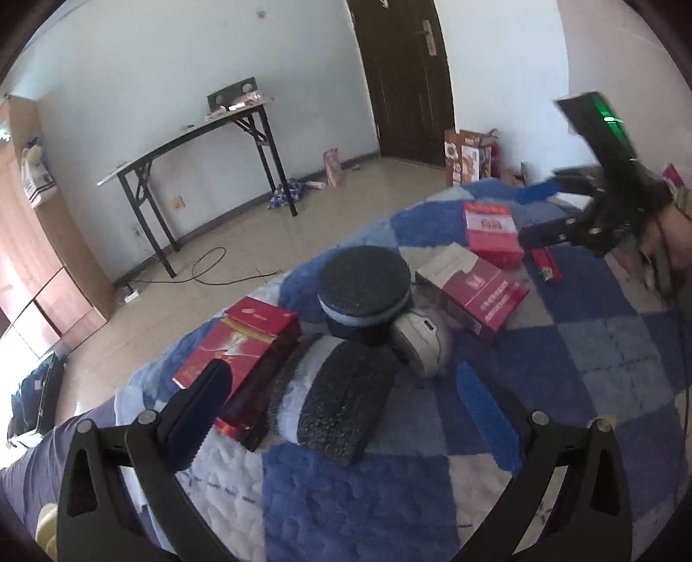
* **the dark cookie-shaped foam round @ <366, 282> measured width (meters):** 0.06
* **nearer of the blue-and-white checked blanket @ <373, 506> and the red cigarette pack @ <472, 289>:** blue-and-white checked blanket
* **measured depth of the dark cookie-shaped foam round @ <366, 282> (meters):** 0.19
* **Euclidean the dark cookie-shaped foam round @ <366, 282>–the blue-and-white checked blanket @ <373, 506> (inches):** 6
